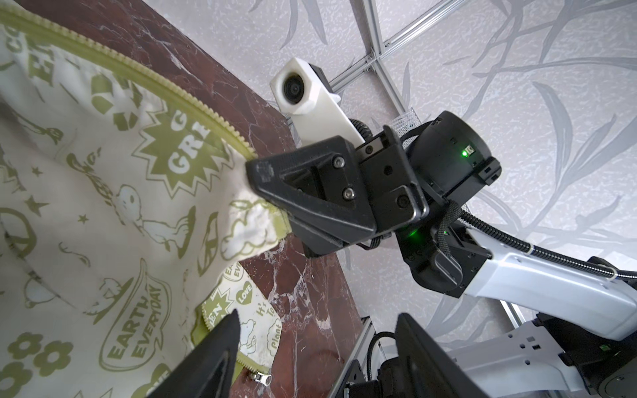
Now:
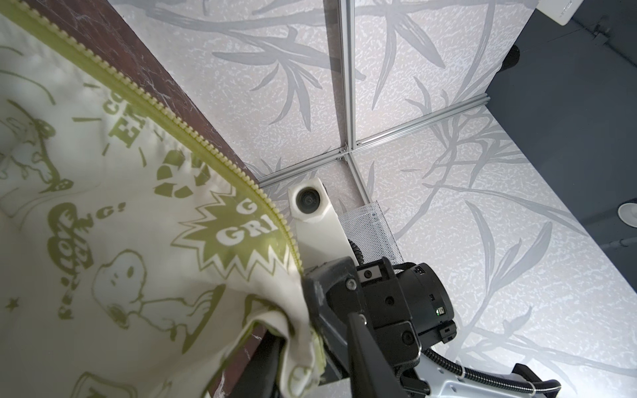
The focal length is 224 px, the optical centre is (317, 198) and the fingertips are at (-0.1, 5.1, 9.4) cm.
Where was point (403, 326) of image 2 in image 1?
[398, 191]
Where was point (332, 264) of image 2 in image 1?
[306, 145]
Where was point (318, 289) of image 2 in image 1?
[265, 168]
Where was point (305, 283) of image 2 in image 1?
[248, 166]
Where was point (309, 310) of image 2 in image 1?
[252, 188]
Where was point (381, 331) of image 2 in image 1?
[376, 201]
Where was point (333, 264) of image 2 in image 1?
[308, 145]
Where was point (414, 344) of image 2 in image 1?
[409, 206]
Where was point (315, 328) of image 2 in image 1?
[271, 202]
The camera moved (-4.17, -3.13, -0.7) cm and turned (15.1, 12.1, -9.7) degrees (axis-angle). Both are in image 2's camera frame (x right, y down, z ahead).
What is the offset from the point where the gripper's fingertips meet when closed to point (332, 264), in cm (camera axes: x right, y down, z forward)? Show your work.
Match in image 1: (306, 145)
Lens distortion: small
Without the rotation = (306, 145) rotated by (-15.1, -12.1, 9.7) degrees = (263, 199)
Shift in x = 263 − 332 = -69 px
Pixels from centre = 263 − 317 = -54 px
Depth = (focal length × move right − pixels from centre × move ahead) ÷ shift = (224 × (-4.17) − (-54) × (-0.7)) ÷ (-69) = (-934.08 − 37.8) ÷ (-69) = -971.88 ÷ (-69) = 14.1 cm
Right of the camera ≈ 0.9 cm
Down from the camera ≈ 3.9 cm
From the fingertips = (right, down, depth) − fingertips = (0.9, 3.9, 14.1) − (-0.1, 5.1, 9.4) = (1.0, -1.2, 4.7) cm
If I closed now, would that point be between the fingertips? no
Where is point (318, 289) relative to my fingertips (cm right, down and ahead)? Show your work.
Match in image 1: (265, 168)
Lens distortion: small
Without the rotation = (265, 168) rotated by (-15.1, -12.1, 9.7) degrees = (213, 214)
Shift in x = 213 − 318 = -105 px
Pixels from centre = 213 − 317 = -104 px
Depth = (focal length × move right − pixels from centre × move ahead) ÷ shift = (224 × (-4.17) − (-104) × (-0.7)) ÷ (-105) = (-934.08 − 72.8) ÷ (-105) = -1006.88 ÷ (-105) = 9.6 cm
Right of the camera ≈ 0.1 cm
Down from the camera ≈ 3.7 cm
From the fingertips = (right, down, depth) − fingertips = (0.1, 3.7, 9.6) − (-0.1, 5.1, 9.4) = (0.2, -1.4, 0.2) cm
If I closed now, would that point be between the fingertips? maybe
